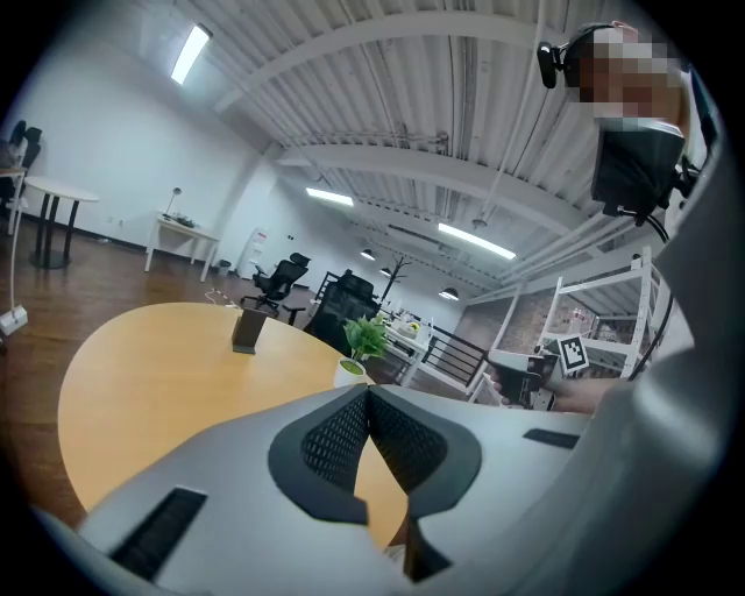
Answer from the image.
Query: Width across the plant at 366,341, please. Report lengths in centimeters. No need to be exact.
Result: 13 cm
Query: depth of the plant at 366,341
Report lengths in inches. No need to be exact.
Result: 23 in
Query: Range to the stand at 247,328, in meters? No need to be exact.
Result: 0.52 m
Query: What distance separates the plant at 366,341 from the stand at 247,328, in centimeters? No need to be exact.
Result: 41 cm
